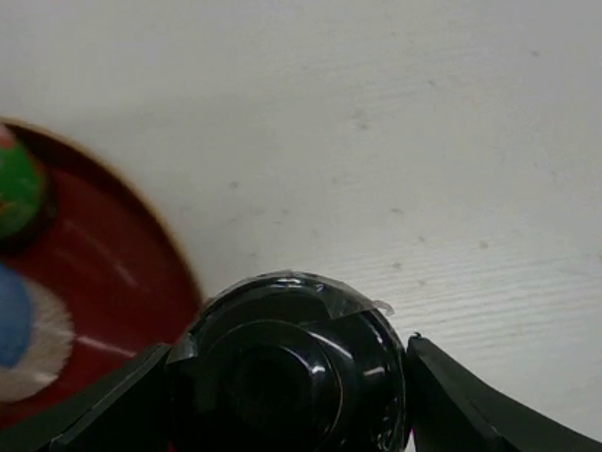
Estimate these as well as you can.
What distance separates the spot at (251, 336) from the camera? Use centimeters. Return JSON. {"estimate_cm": 12.5}
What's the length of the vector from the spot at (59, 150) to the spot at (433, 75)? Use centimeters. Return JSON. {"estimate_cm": 20.2}
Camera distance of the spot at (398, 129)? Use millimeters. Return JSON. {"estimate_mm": 313}
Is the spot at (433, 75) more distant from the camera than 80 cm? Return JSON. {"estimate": false}
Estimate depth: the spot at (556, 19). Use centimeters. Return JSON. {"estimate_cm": 33.3}
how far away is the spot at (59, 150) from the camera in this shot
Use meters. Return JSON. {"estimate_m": 0.292}
